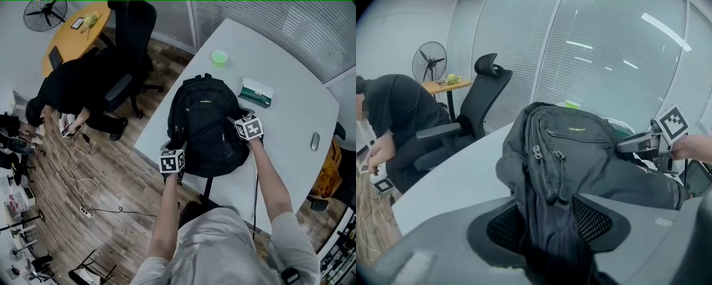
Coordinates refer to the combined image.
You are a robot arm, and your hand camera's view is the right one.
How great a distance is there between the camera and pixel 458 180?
14.0 centimetres

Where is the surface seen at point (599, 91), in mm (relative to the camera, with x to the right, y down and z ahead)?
(493, -405, 631)

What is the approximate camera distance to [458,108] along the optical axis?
1.587 m

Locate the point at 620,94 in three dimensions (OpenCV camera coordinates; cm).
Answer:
(64.7, -38.3, 55.2)

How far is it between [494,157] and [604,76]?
34.58 inches

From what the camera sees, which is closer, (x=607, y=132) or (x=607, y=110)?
(x=607, y=132)

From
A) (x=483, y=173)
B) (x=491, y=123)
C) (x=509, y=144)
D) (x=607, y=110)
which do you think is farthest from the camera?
(x=491, y=123)

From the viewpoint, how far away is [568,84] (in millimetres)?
724

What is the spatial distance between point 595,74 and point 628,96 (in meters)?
0.309

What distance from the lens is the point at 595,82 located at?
0.613 m

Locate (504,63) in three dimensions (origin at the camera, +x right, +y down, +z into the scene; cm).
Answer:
(-32.4, -81.5, 87.9)

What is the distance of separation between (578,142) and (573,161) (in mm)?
46

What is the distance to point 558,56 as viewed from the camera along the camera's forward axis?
652mm

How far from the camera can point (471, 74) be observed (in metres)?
1.141

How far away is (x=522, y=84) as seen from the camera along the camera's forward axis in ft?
2.970

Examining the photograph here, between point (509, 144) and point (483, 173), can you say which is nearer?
point (509, 144)

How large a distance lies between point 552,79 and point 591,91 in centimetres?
33.9

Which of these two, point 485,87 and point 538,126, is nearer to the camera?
point 538,126

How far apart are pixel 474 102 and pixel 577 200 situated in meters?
0.926

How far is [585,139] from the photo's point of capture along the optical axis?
0.589ft

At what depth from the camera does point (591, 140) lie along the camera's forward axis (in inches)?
7.19

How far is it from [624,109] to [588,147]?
31.04 inches

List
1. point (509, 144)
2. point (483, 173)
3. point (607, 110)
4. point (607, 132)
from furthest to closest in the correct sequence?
1. point (607, 110)
2. point (607, 132)
3. point (483, 173)
4. point (509, 144)
